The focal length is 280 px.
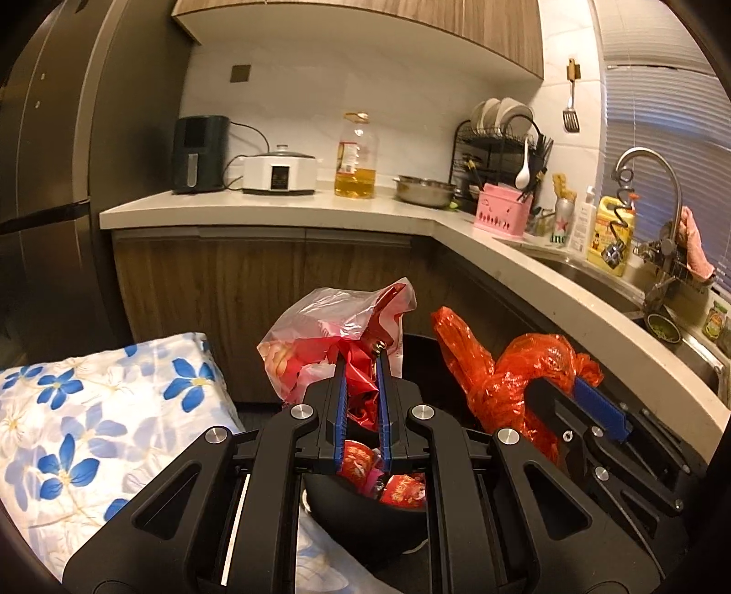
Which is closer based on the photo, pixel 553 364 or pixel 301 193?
pixel 553 364

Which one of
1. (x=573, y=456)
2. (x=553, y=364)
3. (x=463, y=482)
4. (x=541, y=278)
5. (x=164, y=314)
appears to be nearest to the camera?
(x=463, y=482)

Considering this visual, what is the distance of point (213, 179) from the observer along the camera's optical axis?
2.798 feet

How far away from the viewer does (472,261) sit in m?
0.543

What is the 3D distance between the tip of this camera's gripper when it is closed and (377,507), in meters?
0.107

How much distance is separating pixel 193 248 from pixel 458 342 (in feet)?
2.348

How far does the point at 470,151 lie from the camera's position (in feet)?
3.902

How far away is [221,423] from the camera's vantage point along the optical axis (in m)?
0.262

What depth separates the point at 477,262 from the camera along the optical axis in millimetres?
525

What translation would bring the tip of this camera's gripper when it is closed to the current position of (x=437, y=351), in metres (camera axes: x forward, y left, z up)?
(0.200, -0.093, -0.040)

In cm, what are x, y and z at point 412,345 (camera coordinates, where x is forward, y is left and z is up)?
(33.7, -6.2, -6.8)

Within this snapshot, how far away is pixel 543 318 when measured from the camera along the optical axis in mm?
375

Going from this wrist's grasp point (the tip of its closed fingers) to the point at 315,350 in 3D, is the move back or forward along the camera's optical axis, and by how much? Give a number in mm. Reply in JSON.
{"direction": "back", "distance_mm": 20}

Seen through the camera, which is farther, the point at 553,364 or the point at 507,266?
the point at 507,266

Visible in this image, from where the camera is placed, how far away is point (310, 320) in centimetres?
11.6

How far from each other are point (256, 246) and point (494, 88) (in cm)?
143.4

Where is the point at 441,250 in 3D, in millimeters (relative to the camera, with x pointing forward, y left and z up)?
(725, -212, 108)

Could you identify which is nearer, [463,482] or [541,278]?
[463,482]

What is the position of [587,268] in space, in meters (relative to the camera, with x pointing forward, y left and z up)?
(0.643, -0.687, 0.066)

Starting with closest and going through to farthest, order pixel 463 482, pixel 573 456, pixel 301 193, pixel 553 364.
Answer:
1. pixel 463 482
2. pixel 573 456
3. pixel 553 364
4. pixel 301 193

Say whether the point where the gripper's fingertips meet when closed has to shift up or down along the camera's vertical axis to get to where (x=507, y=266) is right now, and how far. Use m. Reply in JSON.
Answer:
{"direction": "up", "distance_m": 0.076}

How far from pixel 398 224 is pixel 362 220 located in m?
0.097

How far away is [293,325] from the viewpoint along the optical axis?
12.1 centimetres

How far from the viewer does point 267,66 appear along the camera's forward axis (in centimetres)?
87.3

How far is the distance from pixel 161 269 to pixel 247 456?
79.5 cm

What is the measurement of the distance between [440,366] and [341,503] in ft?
0.705

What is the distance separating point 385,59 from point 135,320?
57.62 inches
